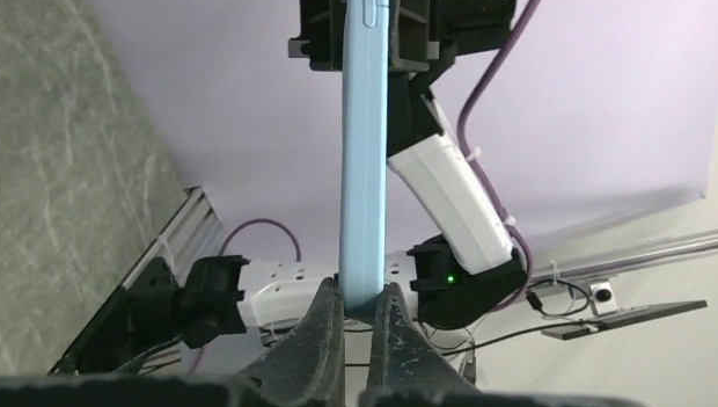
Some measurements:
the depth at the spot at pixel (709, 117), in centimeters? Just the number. 81.8
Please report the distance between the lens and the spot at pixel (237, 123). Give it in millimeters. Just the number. 783
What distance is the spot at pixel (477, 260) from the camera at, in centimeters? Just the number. 47.8
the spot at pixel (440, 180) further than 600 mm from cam No.
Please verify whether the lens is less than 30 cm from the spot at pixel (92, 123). No.
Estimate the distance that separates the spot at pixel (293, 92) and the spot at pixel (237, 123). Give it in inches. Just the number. 4.0
